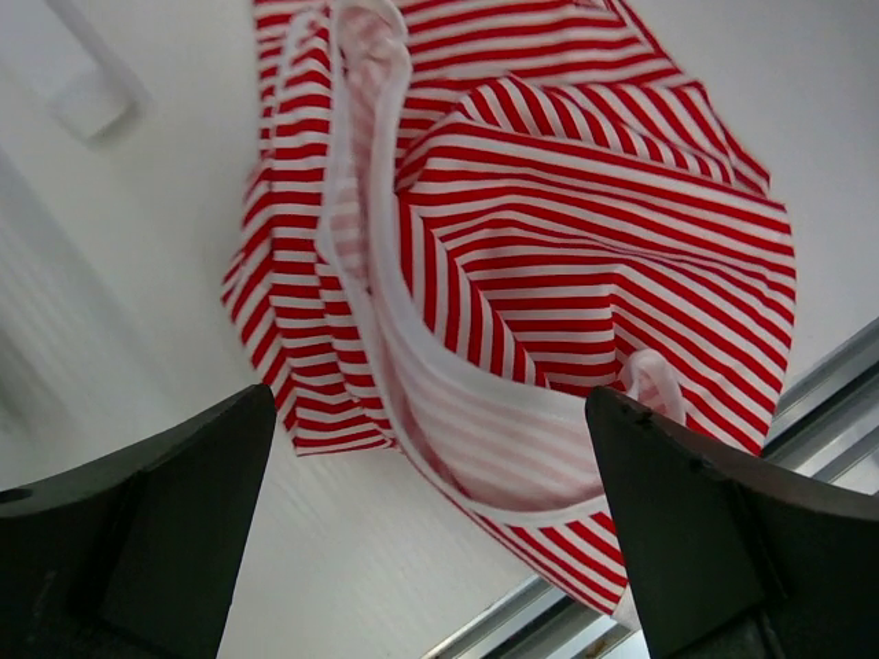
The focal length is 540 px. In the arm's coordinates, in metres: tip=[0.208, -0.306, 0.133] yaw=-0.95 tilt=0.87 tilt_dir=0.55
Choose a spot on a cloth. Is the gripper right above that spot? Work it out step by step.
Cloth: at (508, 216)
Spot straight below the gripper: (425, 390)
Gap right in the picture ≈ 0.037 m
Gap up in the picture ≈ 0.071 m
Picture right, in the arm's axes = (cos(yaw), sin(yaw)) = (cos(-0.95), sin(-0.95)) = (0.582, -0.813)
Picture up, in the arm's axes = (-sin(yaw), cos(yaw)) = (0.813, 0.582)
Move = gap right * picture right + gap up * picture up = 0.037 * (0.582, -0.813) + 0.071 * (0.813, 0.582) = (0.079, 0.011) m
Target = tip + move = (0.208, -0.306) + (0.079, 0.011) = (0.287, -0.295) m
Distance to move = sqrt(0.079^2 + 0.011^2) = 0.080 m
Lined up (within 0.02 m)? 0.080 >= 0.02, so no
